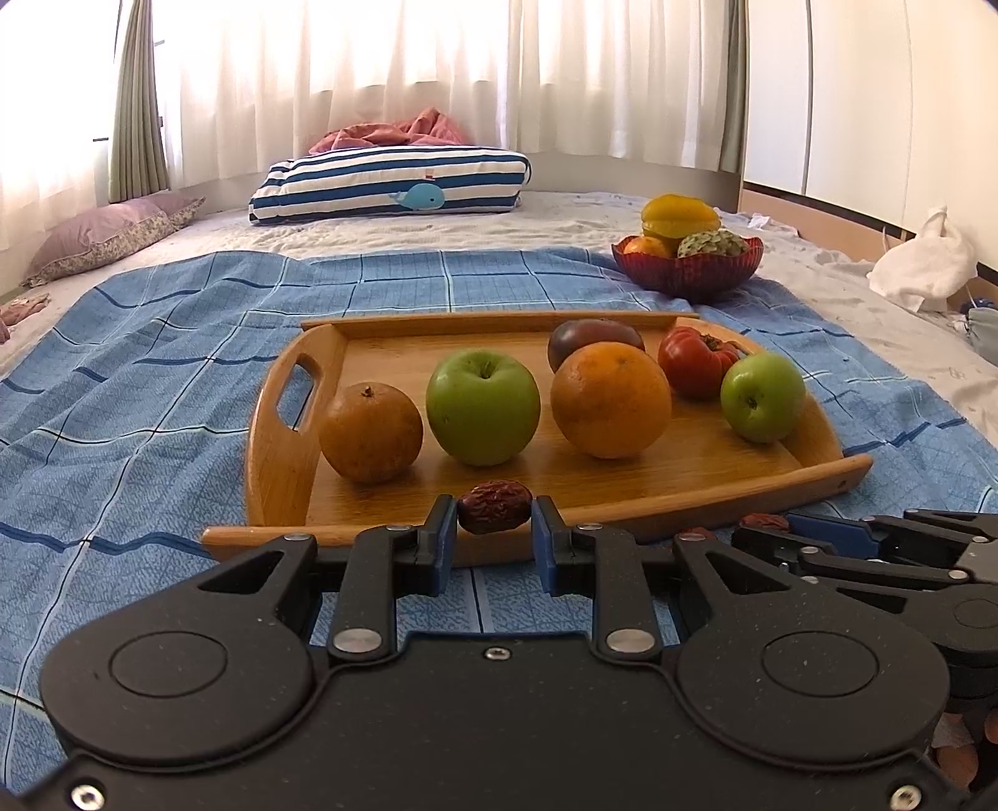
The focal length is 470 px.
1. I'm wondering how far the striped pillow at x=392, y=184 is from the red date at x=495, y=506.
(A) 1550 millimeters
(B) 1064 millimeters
B
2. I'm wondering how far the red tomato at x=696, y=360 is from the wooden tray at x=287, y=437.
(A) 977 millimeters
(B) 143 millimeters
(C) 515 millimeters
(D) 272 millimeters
D
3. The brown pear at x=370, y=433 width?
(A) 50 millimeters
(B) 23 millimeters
A
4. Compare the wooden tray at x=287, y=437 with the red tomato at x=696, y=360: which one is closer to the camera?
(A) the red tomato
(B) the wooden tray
B
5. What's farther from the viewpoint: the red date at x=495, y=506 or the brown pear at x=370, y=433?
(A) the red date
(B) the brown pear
B
